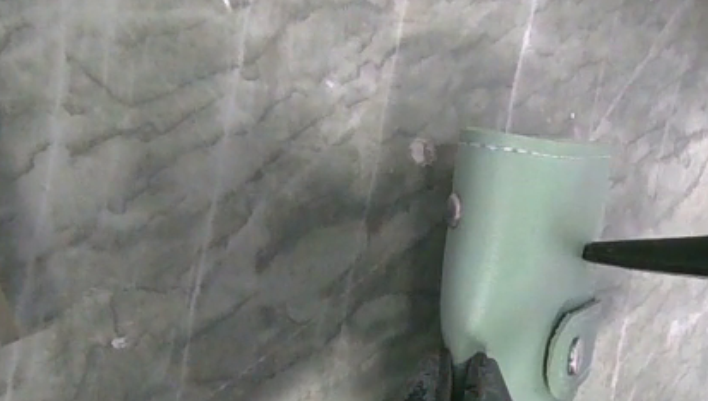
> Guess how far the card holder @ <518, 233> is from the lens. [centimetres] Round it. Don't use digits.
Fourteen centimetres.
> Pixel <213, 2> is less than 6.7 centimetres from camera, true?
No.
> distance camera pixel <575, 163>
[centimetres] Round it. Don't use digits.
Fifteen centimetres.
> How far is pixel <117, 249> from where the picture was taken (centimetres)? Round it. Don't use digits.
Fourteen centimetres.
> In this picture, how far from the camera is pixel <566, 98> (centimetres)? Round it. Don't use digits.
Twenty centimetres.
> What's the z-distance of pixel <230, 36> from the camera (centimetres)? Round it. Don't use digits.
Fourteen centimetres.
